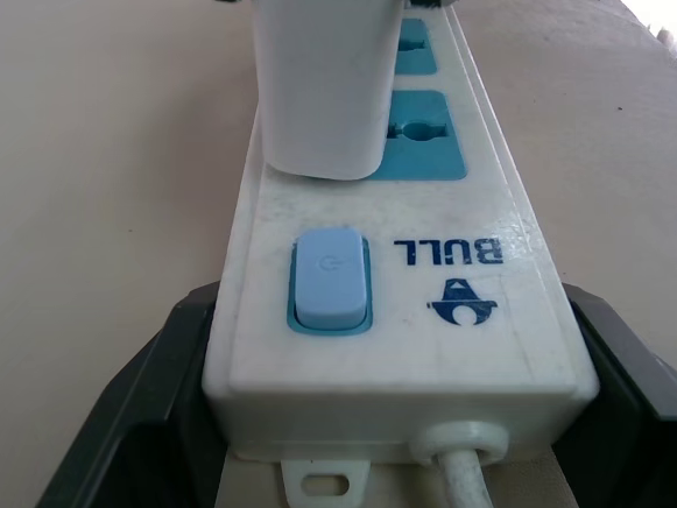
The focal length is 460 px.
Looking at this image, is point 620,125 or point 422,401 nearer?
point 422,401

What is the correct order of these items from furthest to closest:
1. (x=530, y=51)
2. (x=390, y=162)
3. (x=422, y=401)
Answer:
(x=530, y=51) → (x=390, y=162) → (x=422, y=401)

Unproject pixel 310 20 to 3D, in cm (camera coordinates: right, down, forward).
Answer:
(-0.4, -3.6, 7.0)

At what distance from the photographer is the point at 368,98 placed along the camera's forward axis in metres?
0.081

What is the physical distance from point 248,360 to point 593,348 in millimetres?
52

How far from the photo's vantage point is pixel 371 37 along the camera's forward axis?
0.237ft

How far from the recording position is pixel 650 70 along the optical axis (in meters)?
0.188

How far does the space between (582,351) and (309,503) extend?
53 mm

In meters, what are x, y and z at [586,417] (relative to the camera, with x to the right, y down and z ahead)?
(0.037, 0.025, 0.069)

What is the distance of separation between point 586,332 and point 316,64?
6.1 cm

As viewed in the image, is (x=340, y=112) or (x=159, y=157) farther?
(x=159, y=157)

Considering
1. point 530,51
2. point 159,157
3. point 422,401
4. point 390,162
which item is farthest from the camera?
point 530,51

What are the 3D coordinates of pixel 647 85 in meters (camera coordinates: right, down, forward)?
(0.121, -0.066, 0.179)

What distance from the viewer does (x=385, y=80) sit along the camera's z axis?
0.263ft

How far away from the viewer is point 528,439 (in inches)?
2.96

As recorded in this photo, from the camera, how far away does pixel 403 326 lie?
71 mm

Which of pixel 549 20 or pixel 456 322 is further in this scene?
pixel 549 20

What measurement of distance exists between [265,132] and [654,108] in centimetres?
15.5

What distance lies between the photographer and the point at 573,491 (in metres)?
0.073

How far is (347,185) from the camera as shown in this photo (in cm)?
9.2

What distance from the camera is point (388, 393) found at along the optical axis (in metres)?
0.064

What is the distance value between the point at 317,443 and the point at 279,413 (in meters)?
0.012

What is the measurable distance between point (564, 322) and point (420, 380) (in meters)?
0.025
